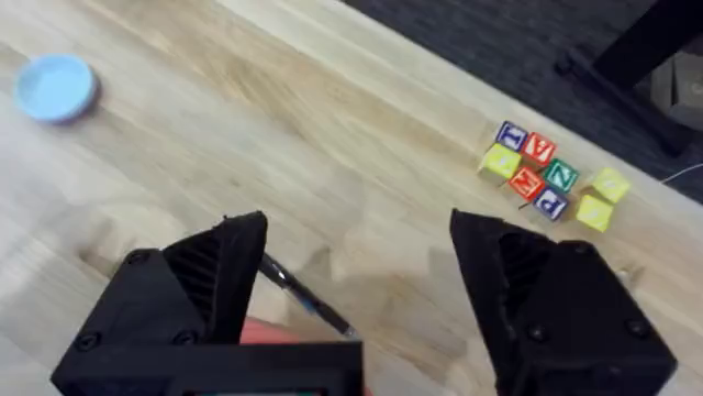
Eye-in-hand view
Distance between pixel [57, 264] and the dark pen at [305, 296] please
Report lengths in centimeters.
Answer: 25 cm
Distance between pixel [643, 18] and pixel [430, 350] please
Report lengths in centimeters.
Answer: 120 cm
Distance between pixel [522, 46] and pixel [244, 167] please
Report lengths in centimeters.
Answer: 143 cm
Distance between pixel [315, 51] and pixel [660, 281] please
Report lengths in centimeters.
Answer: 45 cm
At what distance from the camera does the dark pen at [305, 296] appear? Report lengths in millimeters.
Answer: 392 mm
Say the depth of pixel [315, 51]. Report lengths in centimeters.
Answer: 48 cm
